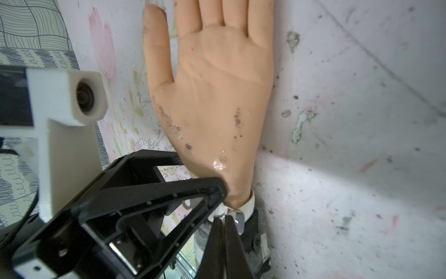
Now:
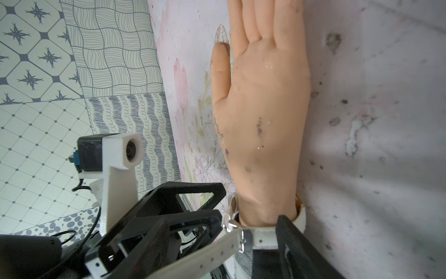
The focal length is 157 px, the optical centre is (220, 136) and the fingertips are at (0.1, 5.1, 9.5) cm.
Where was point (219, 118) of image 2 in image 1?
[170, 108]
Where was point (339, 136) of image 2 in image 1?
[288, 126]
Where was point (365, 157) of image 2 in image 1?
[305, 144]
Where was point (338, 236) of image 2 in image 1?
[279, 203]
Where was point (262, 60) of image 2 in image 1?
[237, 51]
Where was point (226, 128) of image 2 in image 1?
[185, 120]
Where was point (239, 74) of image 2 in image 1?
[198, 57]
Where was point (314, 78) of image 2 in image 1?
[273, 72]
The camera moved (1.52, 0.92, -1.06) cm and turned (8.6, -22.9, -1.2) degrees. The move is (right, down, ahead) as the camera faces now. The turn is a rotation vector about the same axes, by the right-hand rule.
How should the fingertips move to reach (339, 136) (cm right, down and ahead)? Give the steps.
Same point in image 1: (288, 126)
Lens distortion: small
With the camera's turn undone = (288, 126) rotated by (-8.6, 22.9, 1.2) degrees = (385, 153)
Shift in x = 385 - 339 = 46 px
Pixels from centre = 385 - 220 = 165 px
Depth = (focal length × move right - pixels from centre × move ahead) / shift = (157 × 1.52 - 165 × (-1.06)) / 46 = (238.64 - (-174.9)) / 46 = 413.54 / 46 = 9.0 cm
Right of the camera = (x - centre x) × depth / focal length = (339 - 220) × 9.0 / 157 = 6.8 cm
Down from the camera = (y - centre y) × depth / focal length = (136 - 136) × 9.0 / 157 = 0.0 cm
From the fingertips = (right, down, depth) - fingertips = (6.8, 0.0, 9.0) - (0.1, 5.1, 9.5) = (6.7, -5.1, -0.5) cm
Between the fingers? no
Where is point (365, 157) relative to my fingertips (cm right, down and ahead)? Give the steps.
Same point in image 1: (305, 144)
Lens distortion: small
With the camera's turn undone = (305, 144) rotated by (-8.6, 22.9, 1.2) degrees = (420, 180)
Shift in x = 420 - 365 = 55 px
Pixels from centre = 420 - 220 = 200 px
Depth = (focal length × move right - pixels from centre × move ahead) / shift = (157 × 1.52 - 200 × (-1.06)) / 55 = (238.64 - (-212)) / 55 = 450.64 / 55 = 8.2 cm
Right of the camera = (x - centre x) × depth / focal length = (365 - 220) × 8.2 / 157 = 7.6 cm
Down from the camera = (y - centre y) × depth / focal length = (157 - 136) × 8.2 / 157 = 1.1 cm
From the fingertips = (right, down, depth) - fingertips = (7.6, 1.1, 8.2) - (0.1, 5.1, 9.5) = (7.5, -4.0, -1.3) cm
Between the fingers? no
